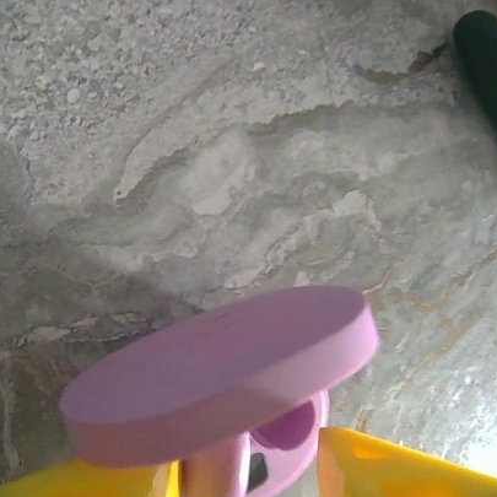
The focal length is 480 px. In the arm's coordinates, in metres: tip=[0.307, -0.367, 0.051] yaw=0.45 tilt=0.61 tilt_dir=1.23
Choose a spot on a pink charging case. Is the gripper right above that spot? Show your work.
Pink charging case: pixel (219, 393)
Where the gripper would land: (247, 455)
Error right in the picture: about -0.015 m
Error up in the picture: about 0.019 m
Picture right, in the arm's axes = (cos(yaw), sin(yaw)) = (cos(0.45), sin(0.45)) = (0.900, 0.435)
Picture up, in the arm's axes = (-sin(yaw), cos(yaw)) = (-0.435, 0.900)
Move = error right * picture right + error up * picture up = -0.015 * (0.900, 0.435) + 0.019 * (-0.435, 0.900) = (-0.022, 0.011) m
Target = tip + move = (0.307, -0.367) + (-0.022, 0.011) = (0.285, -0.356) m
Length of the move = sqrt((-0.022)^2 + 0.011^2) = 0.025 m
Lined up (within 0.02 m)? 0.025 >= 0.02, so no
